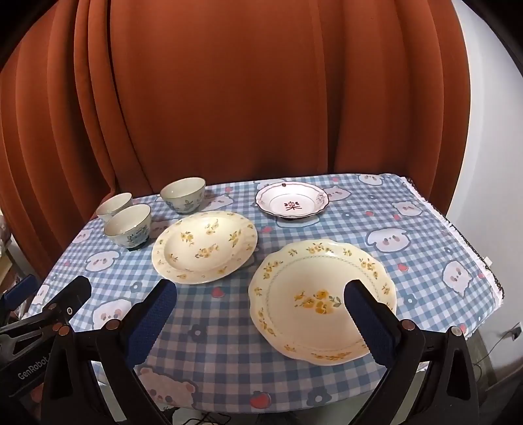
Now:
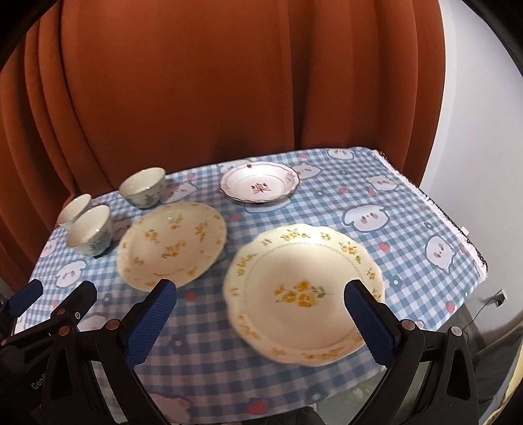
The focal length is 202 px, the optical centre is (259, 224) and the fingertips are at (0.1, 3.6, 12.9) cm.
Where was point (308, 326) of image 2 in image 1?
[322, 330]
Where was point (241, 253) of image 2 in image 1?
[268, 259]
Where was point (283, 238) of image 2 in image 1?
[309, 250]
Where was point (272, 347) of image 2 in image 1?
[285, 343]
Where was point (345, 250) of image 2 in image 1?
[364, 266]
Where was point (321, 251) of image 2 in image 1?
[342, 265]
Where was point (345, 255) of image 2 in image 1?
[364, 271]
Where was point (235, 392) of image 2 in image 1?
[241, 384]
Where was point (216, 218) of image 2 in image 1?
[250, 227]
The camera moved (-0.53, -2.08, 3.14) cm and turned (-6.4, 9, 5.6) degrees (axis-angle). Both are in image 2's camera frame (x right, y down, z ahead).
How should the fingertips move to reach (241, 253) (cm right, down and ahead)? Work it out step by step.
In image 1: (268, 259)
Lens distortion: small
With the camera's turn undone = (268, 259) rotated by (6.4, -9, -5.6) degrees = (239, 237)
Shift in y = 237 - 253 = -16 px
Pixels from centre = 237 - 224 = 13 px
Depth = (focal length * move down - pixels from centre * move ahead) / shift = (202 * (-2.08) - 13 * 3.14) / (-16) = (-420.16 - 40.82) / (-16) = -460.98 / (-16) = 28.8 cm
Right of the camera = (x - centre x) * depth / focal length = (241 - 259) * 28.8 / 202 = -2.6 cm
Down from the camera = (y - centre y) * depth / focal length = (253 - 224) * 28.8 / 202 = 4.1 cm
Offset = (right, down, depth) - fingertips = (-2.6, 4.1, 28.8) - (0.1, 3.6, 12.9) = (-2.7, 0.5, 15.9) cm
Between the fingers? no
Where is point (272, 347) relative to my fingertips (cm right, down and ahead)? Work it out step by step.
In image 1: (285, 343)
Lens distortion: noticeable, but triangulation still works here
With the camera's turn undone = (285, 343) rotated by (6.4, -9, -5.6) degrees = (262, 312)
Shift in y = 312 - 347 = -35 px
Pixels from centre = 312 - 224 = 88 px
Depth = (focal length * move down - pixels from centre * move ahead) / shift = (202 * (-2.08) - 88 * 3.14) / (-35) = (-420.16 - 276.32) / (-35) = -696.48 / (-35) = 19.9 cm
Right of the camera ~ 1.4 cm
Down from the camera ~ 14.0 cm
Offset = (right, down, depth) - fingertips = (1.4, 14.0, 19.9) - (0.1, 3.6, 12.9) = (1.3, 10.4, 7.0) cm
Between the fingers? no
